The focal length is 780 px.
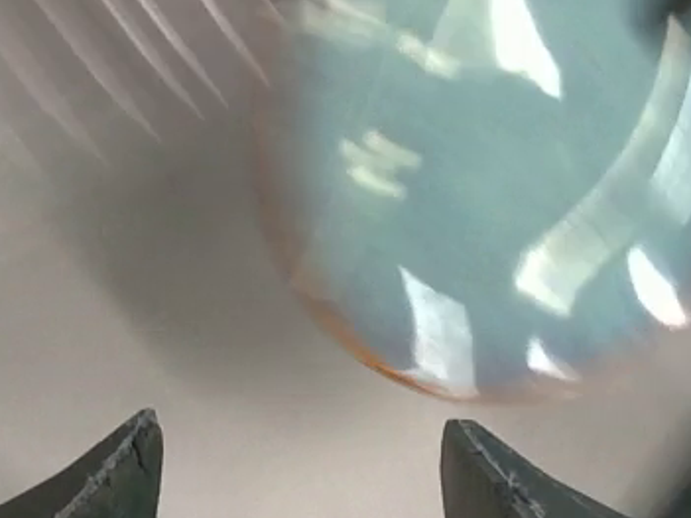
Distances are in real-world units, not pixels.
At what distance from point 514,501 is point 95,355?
31.8 cm

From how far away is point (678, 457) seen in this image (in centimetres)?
49.3

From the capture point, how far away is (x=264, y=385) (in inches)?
16.01

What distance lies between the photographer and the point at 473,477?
0.12 m

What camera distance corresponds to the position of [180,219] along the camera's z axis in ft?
1.39

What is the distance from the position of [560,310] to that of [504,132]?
76 mm

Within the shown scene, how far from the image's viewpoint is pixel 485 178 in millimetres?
258

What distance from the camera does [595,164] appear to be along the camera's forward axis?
0.28 metres

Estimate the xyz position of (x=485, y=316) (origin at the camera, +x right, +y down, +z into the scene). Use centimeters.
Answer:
(5.0, 2.1, 27.6)

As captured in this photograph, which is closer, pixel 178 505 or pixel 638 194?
pixel 638 194

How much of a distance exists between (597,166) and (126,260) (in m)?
0.24

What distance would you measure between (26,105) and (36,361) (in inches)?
5.52

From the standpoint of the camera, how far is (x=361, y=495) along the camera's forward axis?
0.40 meters

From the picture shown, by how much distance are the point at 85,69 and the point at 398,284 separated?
0.27m

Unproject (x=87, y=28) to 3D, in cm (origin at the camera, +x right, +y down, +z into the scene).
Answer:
(-14.6, -12.9, 44.5)

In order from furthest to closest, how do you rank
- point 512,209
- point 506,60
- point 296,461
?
point 296,461 → point 512,209 → point 506,60

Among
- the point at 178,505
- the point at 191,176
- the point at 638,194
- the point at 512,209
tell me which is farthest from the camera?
the point at 191,176

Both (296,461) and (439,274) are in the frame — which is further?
(296,461)

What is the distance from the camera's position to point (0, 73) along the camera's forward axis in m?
0.41

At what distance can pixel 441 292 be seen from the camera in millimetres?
264

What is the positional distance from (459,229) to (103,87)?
0.853 ft

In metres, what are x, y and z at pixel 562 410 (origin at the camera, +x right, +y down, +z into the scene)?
(0.133, 0.093, 0.472)

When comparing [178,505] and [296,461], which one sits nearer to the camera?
[178,505]
